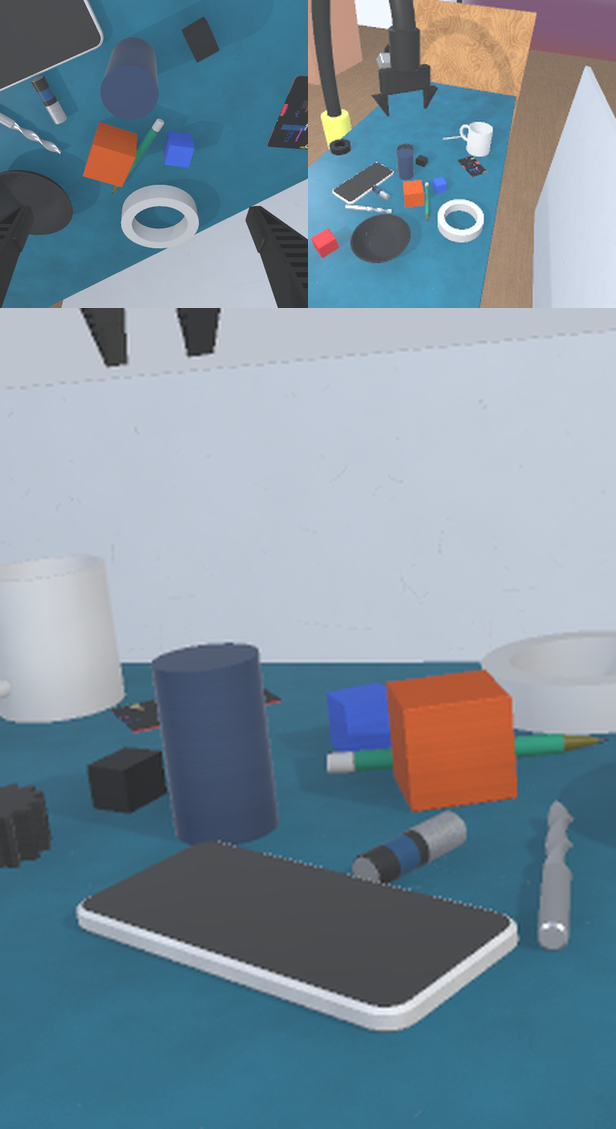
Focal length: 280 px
Q1. Depth estimate for the block at (200, 39), please.
A1. Roughly 24.2 cm.

Q2. Need the farther of the cylinder at (131, 79) and the battery at (49, 99) from the camera.
A2. The battery.

Q3. What's the depth of the phone at (15, 40) in this frame?
A3. Roughly 24.9 cm.

Q4. What is the true 3D distance from the cylinder at (131, 79) to the spot at pixel (131, 195)?
A4. Roughly 20.5 cm.

Q5. Between the pen at (145, 145) and the spot at pixel (14, 306), which is further from where the shot was taken?
A5. The spot at pixel (14, 306).

